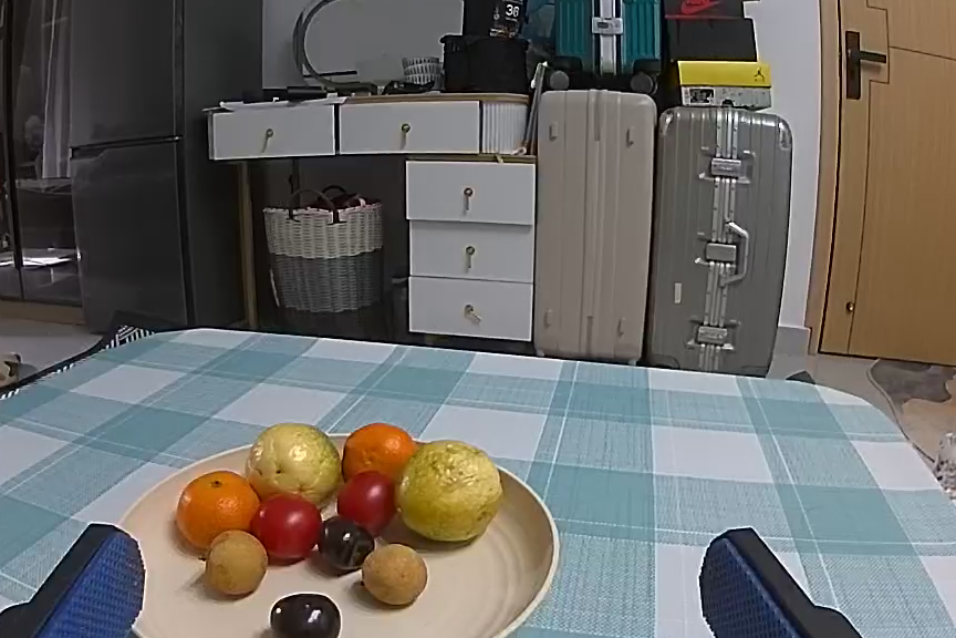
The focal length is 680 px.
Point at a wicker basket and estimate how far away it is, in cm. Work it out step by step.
Position in the image: (325, 254)
Opposite edges: (269, 250), (382, 250)
Size in the image = 382 - 269 = 113 px
True size ~ 34.6 cm
Depth = focal length * true size / size in the image = 680 * 34.6 / 113 = 208.2 cm
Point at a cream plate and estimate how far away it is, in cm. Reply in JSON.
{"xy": [486, 584], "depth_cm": 29.5}
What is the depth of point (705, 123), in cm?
151.9
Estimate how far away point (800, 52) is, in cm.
183.3
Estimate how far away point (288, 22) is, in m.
2.253
